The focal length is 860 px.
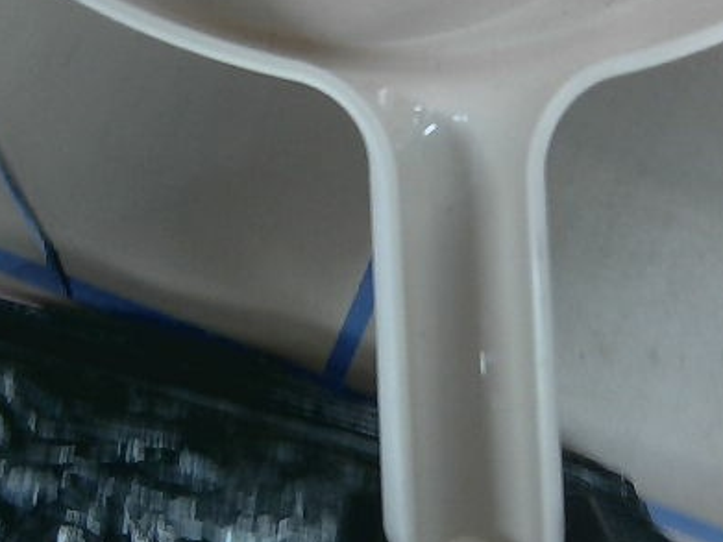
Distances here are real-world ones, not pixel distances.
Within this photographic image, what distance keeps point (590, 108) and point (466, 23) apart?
0.21 metres

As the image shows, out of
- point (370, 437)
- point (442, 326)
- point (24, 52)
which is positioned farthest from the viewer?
point (24, 52)

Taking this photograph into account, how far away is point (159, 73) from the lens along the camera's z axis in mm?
393

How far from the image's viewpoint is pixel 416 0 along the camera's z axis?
0.662 ft

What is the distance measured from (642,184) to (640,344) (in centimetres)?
7.8

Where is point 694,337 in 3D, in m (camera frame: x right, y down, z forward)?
(0.161, 0.032, 0.410)

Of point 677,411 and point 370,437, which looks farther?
point 677,411

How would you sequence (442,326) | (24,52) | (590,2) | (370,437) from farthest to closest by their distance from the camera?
(24,52)
(370,437)
(590,2)
(442,326)

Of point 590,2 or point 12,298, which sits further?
point 12,298

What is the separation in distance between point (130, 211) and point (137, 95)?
5.3cm

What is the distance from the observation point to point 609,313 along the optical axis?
1.339 ft

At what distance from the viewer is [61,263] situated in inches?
15.87

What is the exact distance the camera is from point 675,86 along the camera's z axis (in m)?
0.39

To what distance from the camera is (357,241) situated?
401 millimetres

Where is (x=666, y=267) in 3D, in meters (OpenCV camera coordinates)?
(0.146, -0.002, 0.405)

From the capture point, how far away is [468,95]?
0.482 feet

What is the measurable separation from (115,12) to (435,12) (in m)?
0.08

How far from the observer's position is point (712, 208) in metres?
0.40

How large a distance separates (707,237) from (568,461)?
126 millimetres

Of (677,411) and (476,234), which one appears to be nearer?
(476,234)

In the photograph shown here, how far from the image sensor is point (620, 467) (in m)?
0.42

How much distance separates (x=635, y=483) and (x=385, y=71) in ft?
1.08

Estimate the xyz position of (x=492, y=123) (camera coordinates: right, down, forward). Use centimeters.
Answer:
(2.2, -2.5, 14.5)
